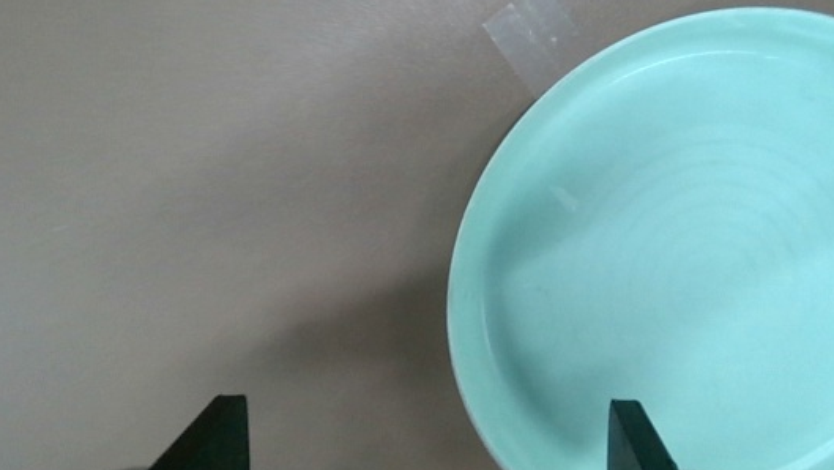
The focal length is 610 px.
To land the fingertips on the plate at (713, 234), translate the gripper 89 mm right, 43 mm up and 35 mm forward.
